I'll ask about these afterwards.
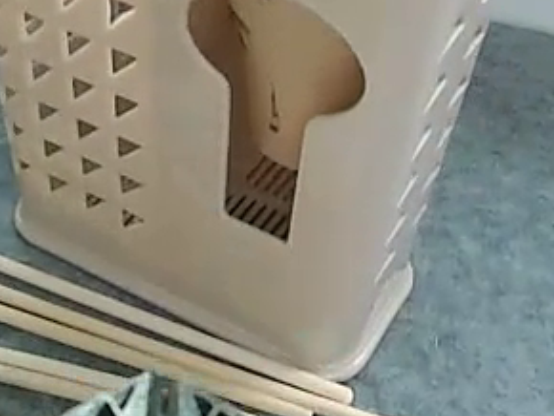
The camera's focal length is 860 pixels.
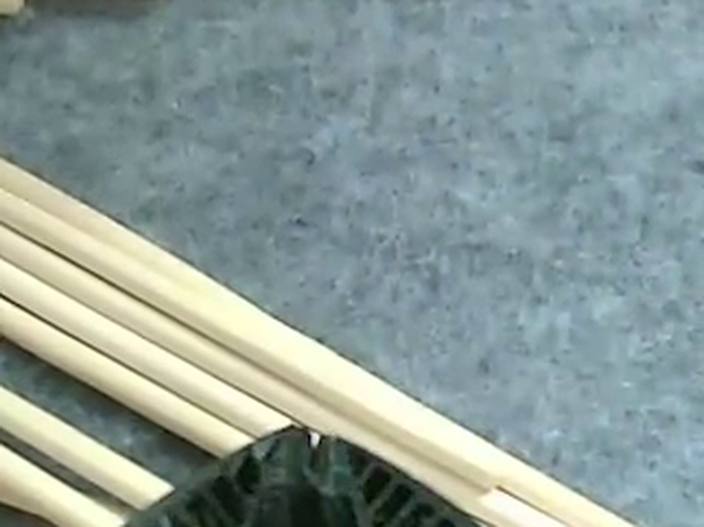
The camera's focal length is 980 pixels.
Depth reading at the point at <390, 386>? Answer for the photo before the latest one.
28.4 centimeters.

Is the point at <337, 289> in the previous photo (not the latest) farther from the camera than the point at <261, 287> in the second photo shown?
Yes.

